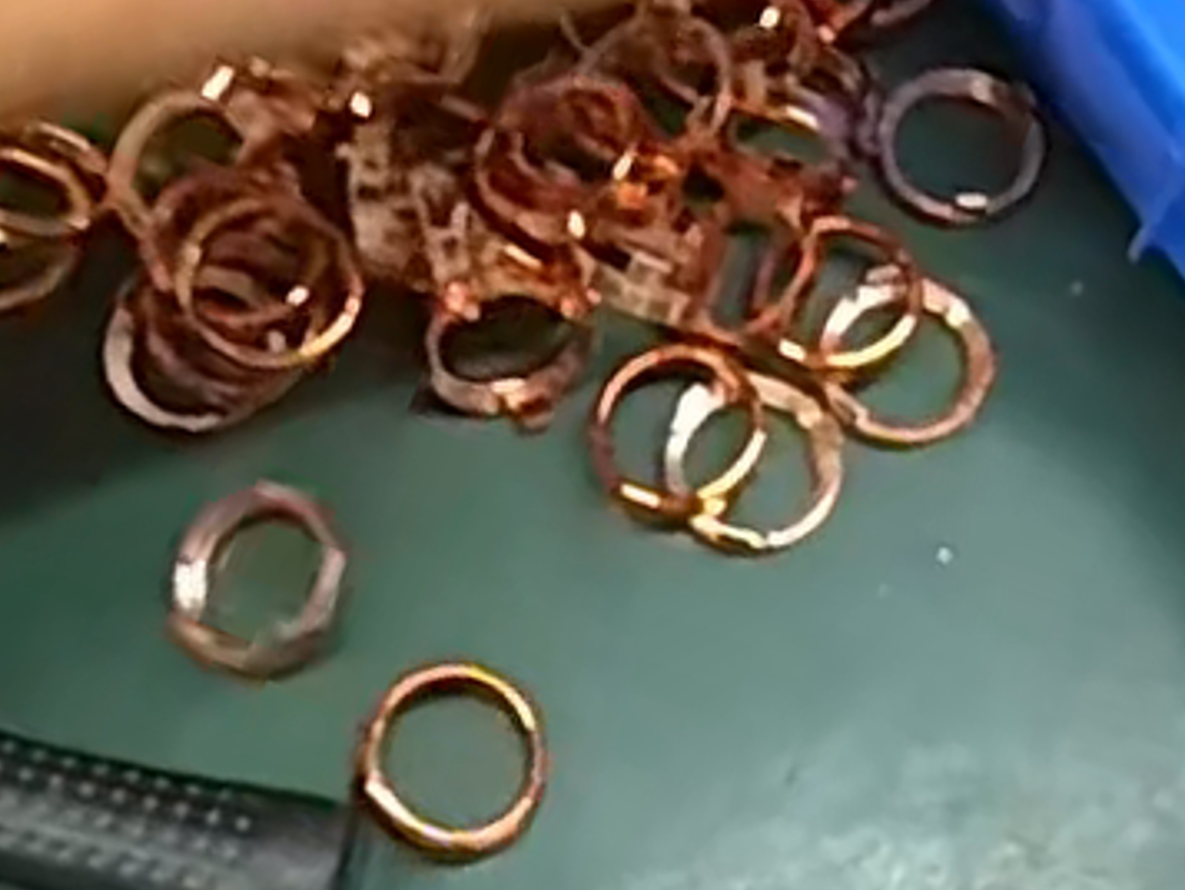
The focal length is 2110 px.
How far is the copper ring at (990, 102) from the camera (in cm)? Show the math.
Edge pixels: (866, 140), (1046, 140)
Real size ≈ 3.0 cm
Size in pixels = 1046 − 866 = 180 px
Depth = focal length × real size / size in pixels = 2110 × 3.0 / 180 = 35.2 cm
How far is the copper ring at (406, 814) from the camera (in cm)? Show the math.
Edge pixels: (451, 660), (451, 864)
Real size ≈ 3.0 cm
Size in pixels = 864 − 660 = 204 px
Depth = focal length × real size / size in pixels = 2110 × 3.0 / 204 = 31.0 cm
